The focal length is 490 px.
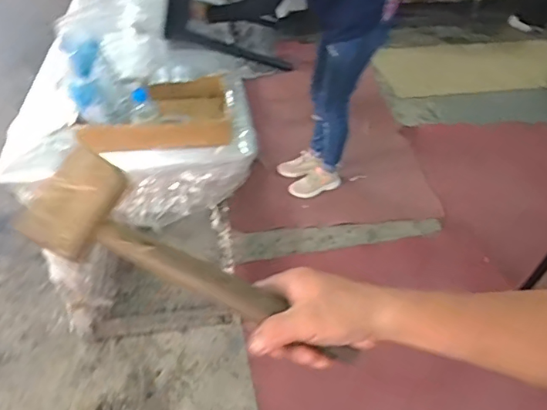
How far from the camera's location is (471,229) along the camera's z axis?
6.976 ft

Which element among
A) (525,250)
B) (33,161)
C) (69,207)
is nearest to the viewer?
(69,207)

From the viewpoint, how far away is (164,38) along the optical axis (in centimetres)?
166.7

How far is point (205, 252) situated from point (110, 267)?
35.9 centimetres

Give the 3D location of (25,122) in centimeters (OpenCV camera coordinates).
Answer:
(-65.3, -21.7, 134.9)

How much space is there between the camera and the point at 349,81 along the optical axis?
1.903m

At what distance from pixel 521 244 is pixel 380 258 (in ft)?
2.055

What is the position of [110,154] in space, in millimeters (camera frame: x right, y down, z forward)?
(-389, -121, 1214)

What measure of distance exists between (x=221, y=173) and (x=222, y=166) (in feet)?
0.071

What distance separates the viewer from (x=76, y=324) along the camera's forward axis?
155.8 centimetres

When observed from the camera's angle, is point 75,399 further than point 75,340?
No

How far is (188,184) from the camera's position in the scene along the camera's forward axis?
4.181 ft

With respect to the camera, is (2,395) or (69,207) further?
(2,395)

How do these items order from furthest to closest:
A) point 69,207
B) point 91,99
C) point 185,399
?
point 185,399, point 91,99, point 69,207

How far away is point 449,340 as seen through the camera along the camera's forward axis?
0.408 meters

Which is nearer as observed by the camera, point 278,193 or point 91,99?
point 91,99

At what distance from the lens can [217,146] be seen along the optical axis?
1247 mm

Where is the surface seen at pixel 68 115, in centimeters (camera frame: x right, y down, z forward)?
(-53.3, -23.2, 132.7)

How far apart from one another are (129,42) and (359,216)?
1.211m

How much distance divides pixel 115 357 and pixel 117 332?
78 millimetres

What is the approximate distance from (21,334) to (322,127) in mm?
1370

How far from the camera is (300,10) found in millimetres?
2714

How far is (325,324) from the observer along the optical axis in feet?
1.337
